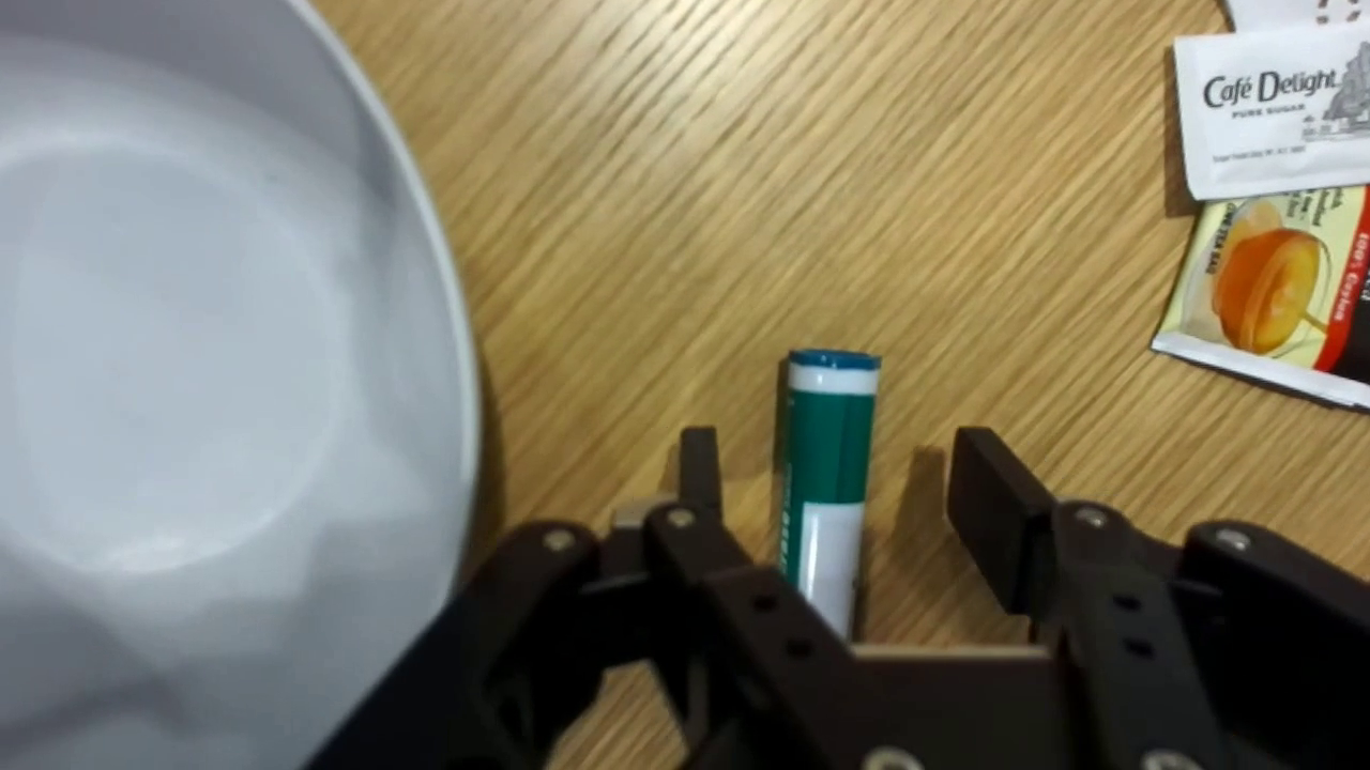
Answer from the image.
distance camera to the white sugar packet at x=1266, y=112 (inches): 7.0
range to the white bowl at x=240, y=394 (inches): 6.3
